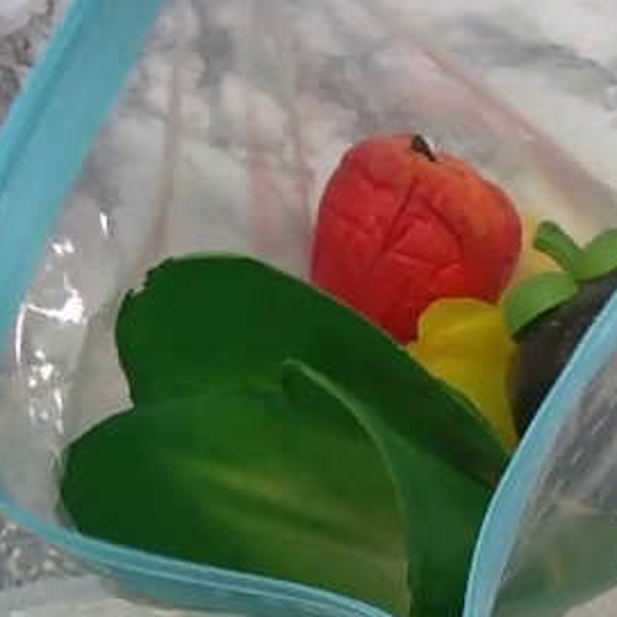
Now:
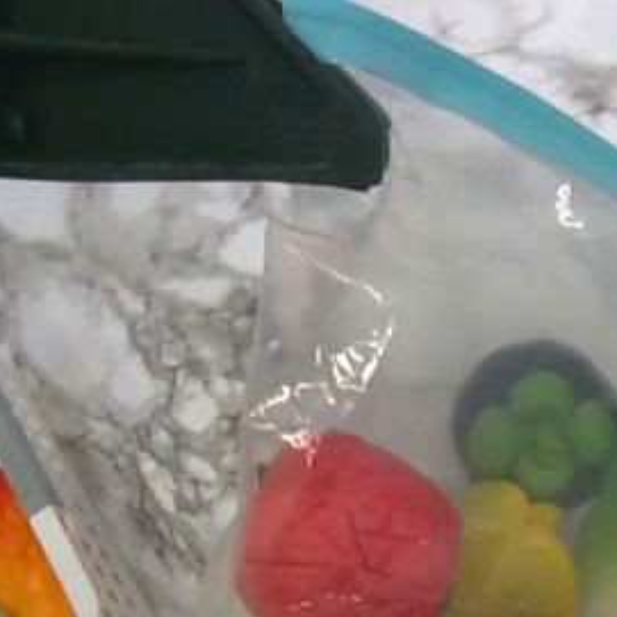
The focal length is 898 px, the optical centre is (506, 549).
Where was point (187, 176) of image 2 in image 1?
moved
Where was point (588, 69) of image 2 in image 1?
out of view
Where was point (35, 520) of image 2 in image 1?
out of view
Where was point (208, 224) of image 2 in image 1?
out of view
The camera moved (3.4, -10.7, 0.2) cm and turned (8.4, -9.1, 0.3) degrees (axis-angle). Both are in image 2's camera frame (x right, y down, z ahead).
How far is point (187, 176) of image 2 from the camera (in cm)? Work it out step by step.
Match in image 1: it moved, so can't triangulate
Depth ≈ 18.8 cm
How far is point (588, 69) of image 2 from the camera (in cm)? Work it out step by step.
Match in image 1: out of view, so can't triangulate
Depth ≈ 48.0 cm
